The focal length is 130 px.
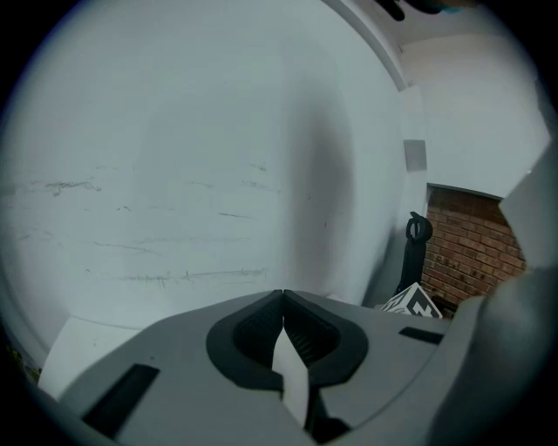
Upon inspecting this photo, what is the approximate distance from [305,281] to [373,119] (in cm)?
65.6

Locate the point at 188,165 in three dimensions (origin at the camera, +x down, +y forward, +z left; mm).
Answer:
(-90, 167, 139)

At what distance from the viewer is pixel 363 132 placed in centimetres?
35.4

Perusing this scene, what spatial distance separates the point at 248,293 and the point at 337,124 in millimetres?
482

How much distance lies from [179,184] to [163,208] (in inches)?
1.76

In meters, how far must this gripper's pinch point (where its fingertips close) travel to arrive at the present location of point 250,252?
0.16

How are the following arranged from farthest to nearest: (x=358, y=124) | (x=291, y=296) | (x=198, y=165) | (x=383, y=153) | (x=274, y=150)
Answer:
(x=383, y=153), (x=358, y=124), (x=274, y=150), (x=198, y=165), (x=291, y=296)

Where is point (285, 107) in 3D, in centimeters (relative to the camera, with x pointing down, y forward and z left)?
(-23.7, 21.6, -1.0)

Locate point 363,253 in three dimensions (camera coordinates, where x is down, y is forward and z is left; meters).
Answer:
(0.127, 0.515, -0.361)

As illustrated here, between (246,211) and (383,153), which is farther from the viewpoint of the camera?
(383,153)

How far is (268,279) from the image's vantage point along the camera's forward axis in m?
0.28

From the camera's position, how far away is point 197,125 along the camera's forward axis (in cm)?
15.6

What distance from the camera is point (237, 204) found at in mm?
219

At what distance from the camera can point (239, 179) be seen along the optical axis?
0.21m

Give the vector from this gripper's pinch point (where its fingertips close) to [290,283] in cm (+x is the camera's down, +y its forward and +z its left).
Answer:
(10.2, 21.4, -1.9)

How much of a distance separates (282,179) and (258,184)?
5.2 centimetres

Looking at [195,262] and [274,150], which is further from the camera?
[274,150]

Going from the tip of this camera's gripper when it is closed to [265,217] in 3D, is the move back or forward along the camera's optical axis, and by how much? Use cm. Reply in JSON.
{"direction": "forward", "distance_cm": 14.1}

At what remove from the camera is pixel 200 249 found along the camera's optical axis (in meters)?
0.20

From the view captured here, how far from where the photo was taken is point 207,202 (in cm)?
19.4

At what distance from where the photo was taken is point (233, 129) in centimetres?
18.5

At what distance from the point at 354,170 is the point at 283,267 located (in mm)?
356

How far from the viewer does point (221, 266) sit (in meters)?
0.23

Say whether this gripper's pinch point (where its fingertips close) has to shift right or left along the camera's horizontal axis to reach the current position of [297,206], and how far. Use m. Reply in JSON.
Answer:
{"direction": "right", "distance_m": 0.030}

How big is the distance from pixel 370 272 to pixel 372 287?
0.26m

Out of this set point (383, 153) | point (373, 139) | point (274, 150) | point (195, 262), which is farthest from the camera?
point (383, 153)

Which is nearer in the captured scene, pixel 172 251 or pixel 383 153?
pixel 172 251
